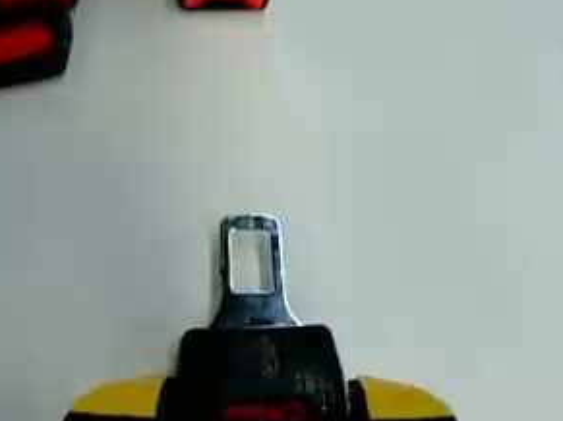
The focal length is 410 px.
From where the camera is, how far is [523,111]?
21.4 cm

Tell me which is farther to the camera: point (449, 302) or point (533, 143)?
point (533, 143)

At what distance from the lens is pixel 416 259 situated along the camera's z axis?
0.160 meters

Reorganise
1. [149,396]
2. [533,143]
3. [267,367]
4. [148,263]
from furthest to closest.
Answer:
1. [533,143]
2. [148,263]
3. [267,367]
4. [149,396]

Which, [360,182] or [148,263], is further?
[360,182]

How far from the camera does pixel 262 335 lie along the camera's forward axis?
4.86 inches

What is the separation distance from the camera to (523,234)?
0.573ft

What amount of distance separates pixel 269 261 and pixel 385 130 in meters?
0.086

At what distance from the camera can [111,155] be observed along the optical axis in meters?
0.158

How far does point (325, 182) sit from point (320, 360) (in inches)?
2.96

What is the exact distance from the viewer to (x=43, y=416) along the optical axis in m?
0.111

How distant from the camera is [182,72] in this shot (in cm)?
18.2

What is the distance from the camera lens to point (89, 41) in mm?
184

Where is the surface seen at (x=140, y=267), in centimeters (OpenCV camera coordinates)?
(-5.0, 2.1, 14.0)

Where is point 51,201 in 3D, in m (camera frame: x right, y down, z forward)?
(-0.091, -0.003, 0.145)

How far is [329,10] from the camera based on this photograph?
0.723 feet

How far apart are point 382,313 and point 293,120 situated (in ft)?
0.297

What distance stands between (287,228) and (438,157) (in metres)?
0.084

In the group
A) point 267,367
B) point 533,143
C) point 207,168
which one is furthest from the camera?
point 533,143

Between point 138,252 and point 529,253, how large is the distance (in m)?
0.174

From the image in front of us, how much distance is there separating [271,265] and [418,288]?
59mm

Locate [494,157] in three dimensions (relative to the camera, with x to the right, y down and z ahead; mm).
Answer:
(111, -27, 192)

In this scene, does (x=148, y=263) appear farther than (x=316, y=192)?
No
